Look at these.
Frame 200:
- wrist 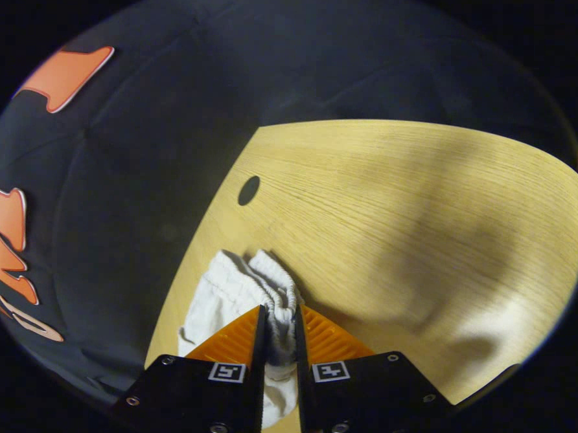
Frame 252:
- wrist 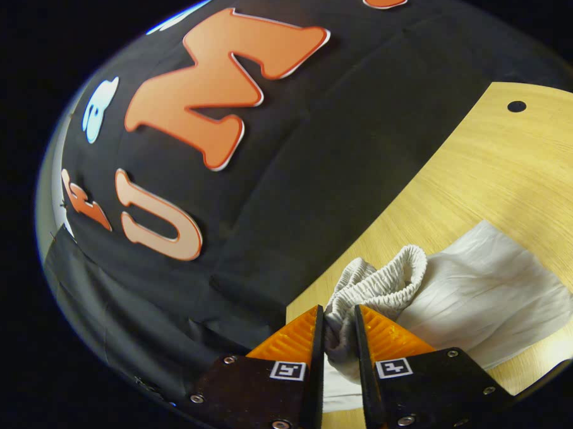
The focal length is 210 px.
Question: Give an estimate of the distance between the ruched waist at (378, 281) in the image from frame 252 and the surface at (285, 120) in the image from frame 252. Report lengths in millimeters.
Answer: 307

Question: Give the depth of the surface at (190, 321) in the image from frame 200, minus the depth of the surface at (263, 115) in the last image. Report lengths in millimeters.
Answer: -89

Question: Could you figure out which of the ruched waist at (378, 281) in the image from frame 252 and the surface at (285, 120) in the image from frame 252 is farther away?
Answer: surface at (285, 120) in the image from frame 252

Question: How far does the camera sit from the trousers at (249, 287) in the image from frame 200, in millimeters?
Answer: 166

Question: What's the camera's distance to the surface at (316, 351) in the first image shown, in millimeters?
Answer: 80

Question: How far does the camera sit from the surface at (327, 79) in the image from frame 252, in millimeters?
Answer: 263

